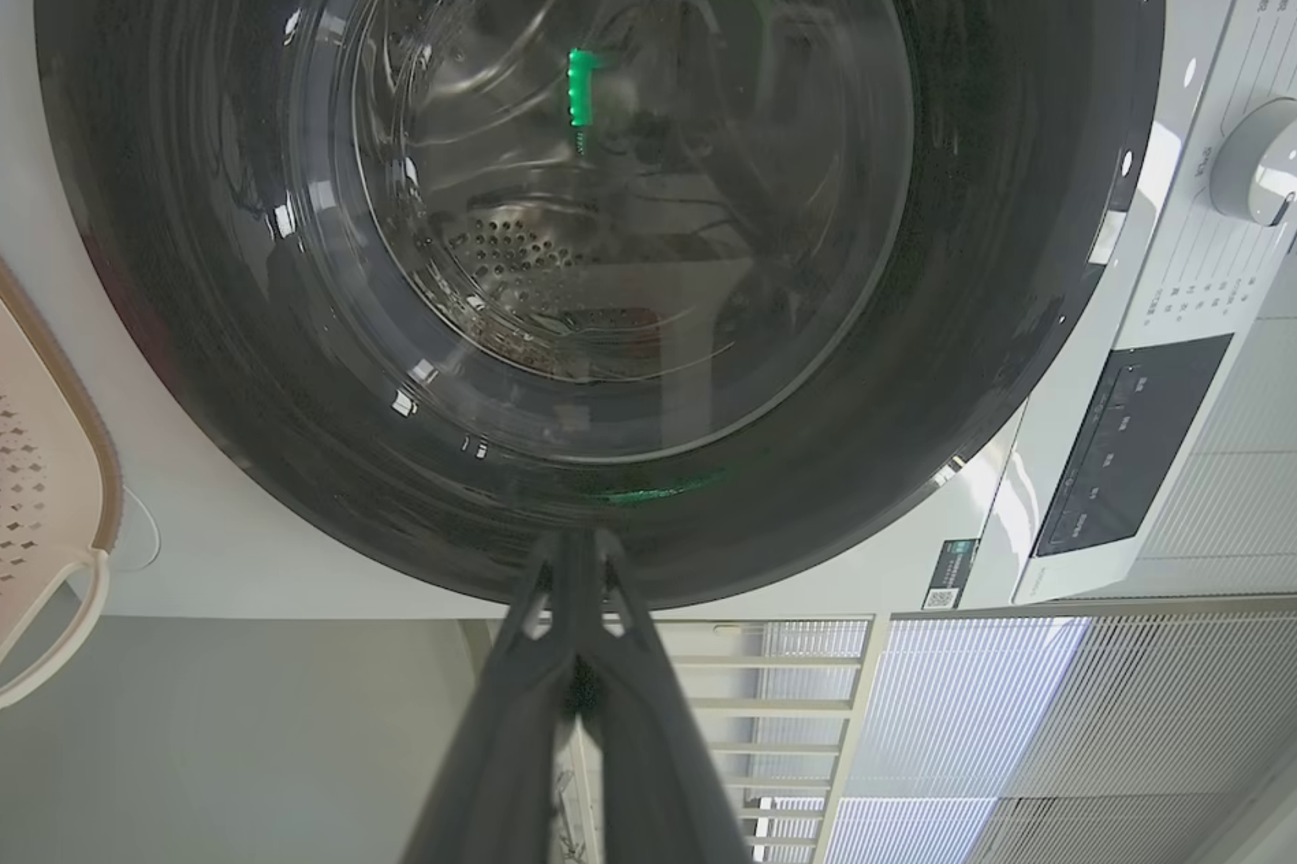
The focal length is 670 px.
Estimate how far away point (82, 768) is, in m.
0.550
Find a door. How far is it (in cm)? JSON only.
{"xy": [1012, 306], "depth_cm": 30.9}
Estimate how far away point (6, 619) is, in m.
0.368
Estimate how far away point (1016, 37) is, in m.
0.263
